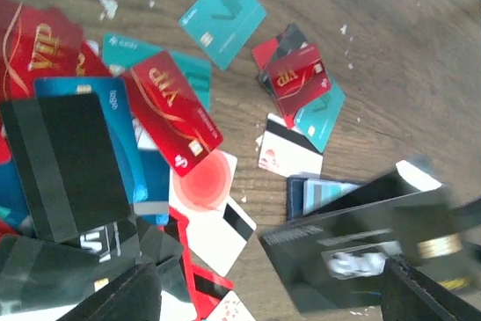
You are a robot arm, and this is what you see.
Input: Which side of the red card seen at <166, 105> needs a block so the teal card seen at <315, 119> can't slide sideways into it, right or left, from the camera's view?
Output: right
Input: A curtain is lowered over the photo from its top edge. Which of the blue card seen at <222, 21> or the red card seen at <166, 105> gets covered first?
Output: the blue card
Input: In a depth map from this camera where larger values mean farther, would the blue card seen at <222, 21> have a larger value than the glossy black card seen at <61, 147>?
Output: yes
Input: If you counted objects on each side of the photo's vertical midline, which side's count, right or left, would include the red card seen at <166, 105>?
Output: left
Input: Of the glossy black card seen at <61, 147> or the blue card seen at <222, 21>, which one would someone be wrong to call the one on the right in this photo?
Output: the glossy black card
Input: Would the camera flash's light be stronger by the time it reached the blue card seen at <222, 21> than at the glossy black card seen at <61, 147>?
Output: no
